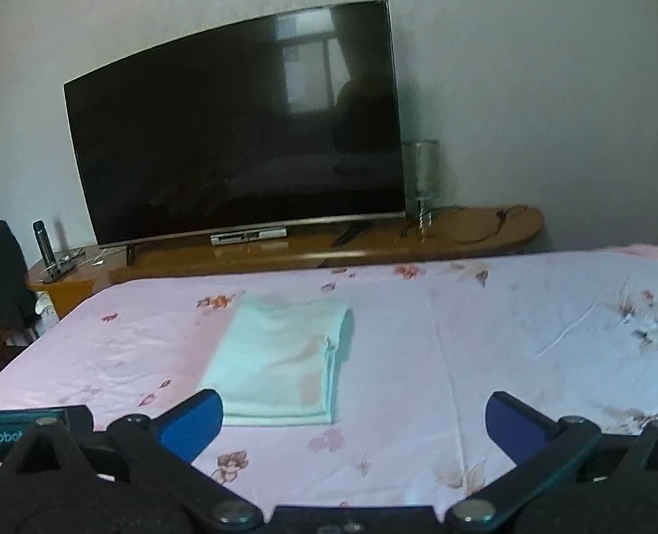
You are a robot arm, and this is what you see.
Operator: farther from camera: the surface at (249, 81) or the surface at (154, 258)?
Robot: surface at (154, 258)
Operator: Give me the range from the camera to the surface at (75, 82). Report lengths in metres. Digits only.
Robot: 1.23
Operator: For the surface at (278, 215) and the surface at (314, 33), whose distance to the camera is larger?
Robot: surface at (278, 215)
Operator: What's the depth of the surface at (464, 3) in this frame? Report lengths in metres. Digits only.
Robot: 1.21
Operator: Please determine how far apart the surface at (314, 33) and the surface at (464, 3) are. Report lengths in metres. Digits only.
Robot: 0.60
